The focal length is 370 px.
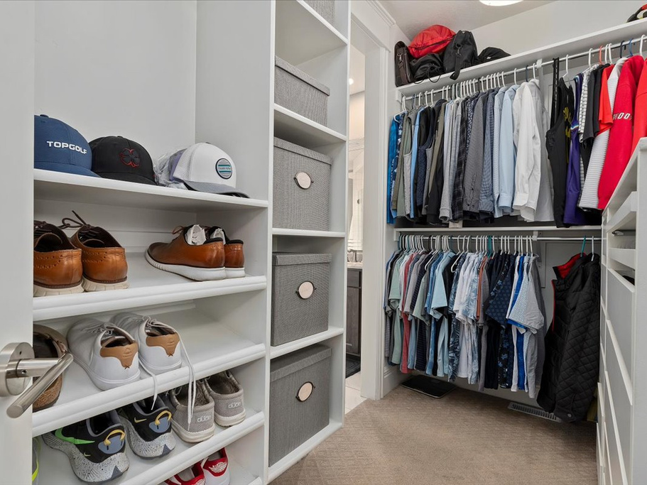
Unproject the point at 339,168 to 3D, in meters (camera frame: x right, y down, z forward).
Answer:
(0.06, -0.30, 1.52)

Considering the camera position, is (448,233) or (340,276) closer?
(340,276)

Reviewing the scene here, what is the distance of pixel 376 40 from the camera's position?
2.30m

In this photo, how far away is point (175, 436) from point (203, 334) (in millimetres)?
296

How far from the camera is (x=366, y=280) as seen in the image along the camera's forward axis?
2493 millimetres

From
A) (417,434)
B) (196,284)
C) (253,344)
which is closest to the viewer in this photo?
(196,284)

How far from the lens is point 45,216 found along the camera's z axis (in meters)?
0.99

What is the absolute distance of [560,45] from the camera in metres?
1.95

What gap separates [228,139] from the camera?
126 cm

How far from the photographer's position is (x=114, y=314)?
3.63ft

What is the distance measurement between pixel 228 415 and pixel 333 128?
114 centimetres

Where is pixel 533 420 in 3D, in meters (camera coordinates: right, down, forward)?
(1.21, 1.03, 2.16)

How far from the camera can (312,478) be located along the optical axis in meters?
1.61

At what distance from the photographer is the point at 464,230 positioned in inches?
92.9

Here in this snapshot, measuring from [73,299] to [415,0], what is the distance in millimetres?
2391

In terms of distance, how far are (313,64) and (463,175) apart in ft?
3.36

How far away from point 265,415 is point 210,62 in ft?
4.03

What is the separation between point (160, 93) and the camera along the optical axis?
1290mm

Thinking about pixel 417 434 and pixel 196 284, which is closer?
pixel 196 284

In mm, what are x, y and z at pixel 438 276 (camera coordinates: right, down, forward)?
(666, 198, 2156)

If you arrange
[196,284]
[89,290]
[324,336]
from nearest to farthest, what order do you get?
[89,290] → [196,284] → [324,336]

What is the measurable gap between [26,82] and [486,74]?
245 cm

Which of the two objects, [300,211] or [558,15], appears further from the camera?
[558,15]
